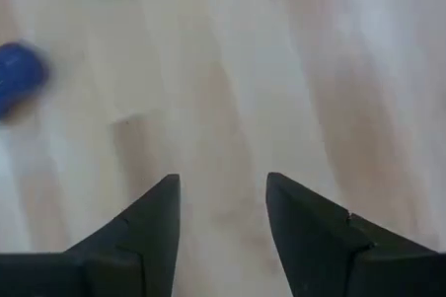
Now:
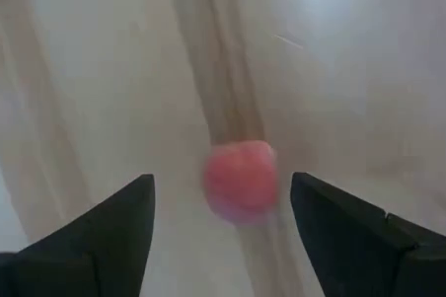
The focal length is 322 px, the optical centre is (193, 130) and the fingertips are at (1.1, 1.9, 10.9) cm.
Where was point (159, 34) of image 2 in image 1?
[103, 143]
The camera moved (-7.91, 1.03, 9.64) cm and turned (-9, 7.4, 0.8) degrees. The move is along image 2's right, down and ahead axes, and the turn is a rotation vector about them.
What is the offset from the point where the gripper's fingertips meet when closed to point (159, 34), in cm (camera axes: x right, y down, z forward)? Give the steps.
Match in image 1: (103, 143)
Lens distortion: small
With the camera's turn undone = (103, 143) rotated by (9, -7.4, -0.8) degrees = (55, 93)
Disparity in x = 55 - 159 = -104 px
Pixels from centre = 55 - 193 = -138 px
Depth = (focal length * move right - pixels from centre * move ahead) / disparity = (322 * (-7.91) - (-138) * 9.64) / (-104) = (-2547.02 - (-1330.32)) / (-104) = -1216.7 / (-104) = 11.7 cm
Right of the camera = (x - centre x) * depth / focal length = (159 - 193) * 11.7 / 322 = -1.2 cm
Down from the camera = (y - centre y) * depth / focal length = (34 - 130) * 11.7 / 322 = -3.5 cm
Offset = (right, down, depth) - fingertips = (-1.2, -3.5, 11.7) - (1.1, 1.9, 10.9) = (-2.3, -5.4, 0.8) cm
Is that point where the fingertips would close? no
